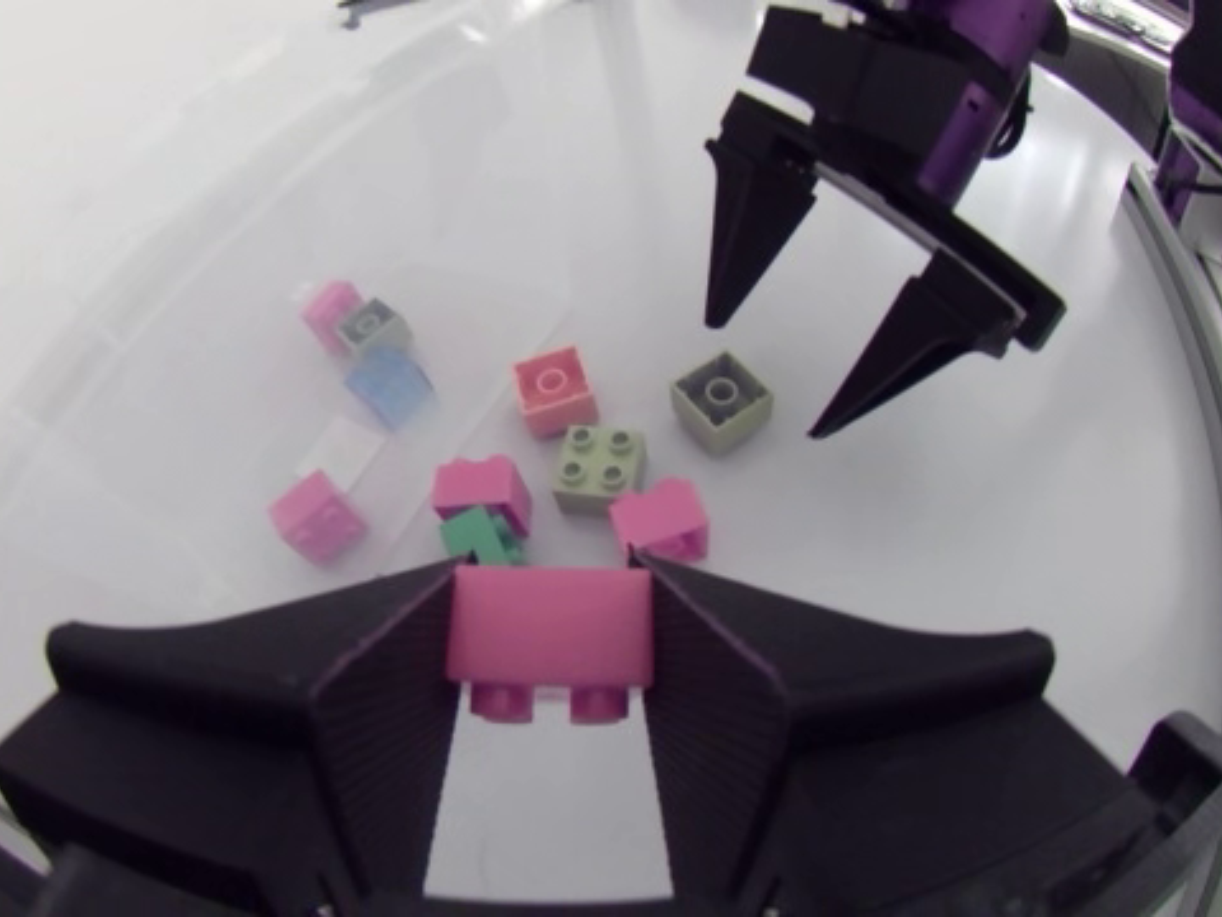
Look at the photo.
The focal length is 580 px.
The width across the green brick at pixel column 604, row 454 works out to 3.2 centimeters.
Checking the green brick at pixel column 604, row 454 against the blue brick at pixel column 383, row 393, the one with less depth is the green brick.
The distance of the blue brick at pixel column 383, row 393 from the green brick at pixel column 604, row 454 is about 12.6 centimeters.
